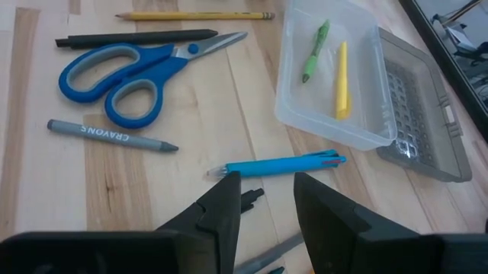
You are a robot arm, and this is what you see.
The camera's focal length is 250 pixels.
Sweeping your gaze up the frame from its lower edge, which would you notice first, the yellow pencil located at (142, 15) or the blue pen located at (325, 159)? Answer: the blue pen
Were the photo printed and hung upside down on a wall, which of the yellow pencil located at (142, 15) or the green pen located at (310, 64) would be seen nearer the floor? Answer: the yellow pencil
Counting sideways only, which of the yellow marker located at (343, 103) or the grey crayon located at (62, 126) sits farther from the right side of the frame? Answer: the grey crayon
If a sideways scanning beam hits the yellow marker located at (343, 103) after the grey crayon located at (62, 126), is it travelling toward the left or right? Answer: right
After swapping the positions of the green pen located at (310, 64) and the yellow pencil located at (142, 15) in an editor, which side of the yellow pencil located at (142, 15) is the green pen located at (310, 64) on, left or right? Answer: left
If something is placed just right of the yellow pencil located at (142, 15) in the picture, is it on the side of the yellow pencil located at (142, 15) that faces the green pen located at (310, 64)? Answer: yes
